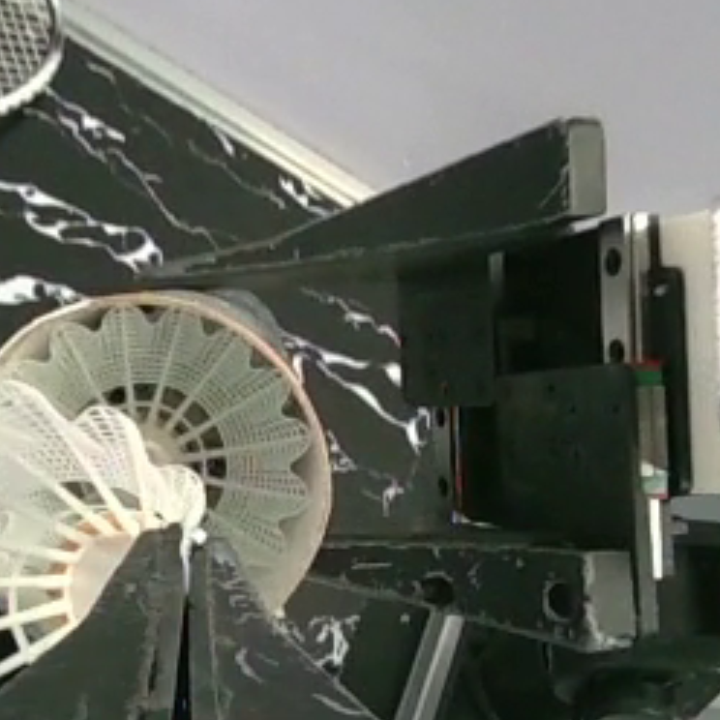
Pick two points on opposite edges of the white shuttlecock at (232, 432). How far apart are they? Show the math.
Physical size ≈ 6.3 cm
Endpoints: (56, 310), (330, 500)
Size in the image = sqrt((330 - 56)^2 + (500 - 310)^2) = 333 px
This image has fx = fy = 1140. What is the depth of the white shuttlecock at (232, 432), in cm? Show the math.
Distance from the camera = focal length * physical size / size in the image = 1140 * 6.3 / 333 = 21.6 cm
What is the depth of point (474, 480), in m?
0.314
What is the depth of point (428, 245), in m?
0.264
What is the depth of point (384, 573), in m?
0.272
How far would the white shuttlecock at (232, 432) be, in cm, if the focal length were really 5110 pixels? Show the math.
Distance from the camera = focal length * physical size / size in the image = 5110 * 6.3 / 333 = 96.7 cm
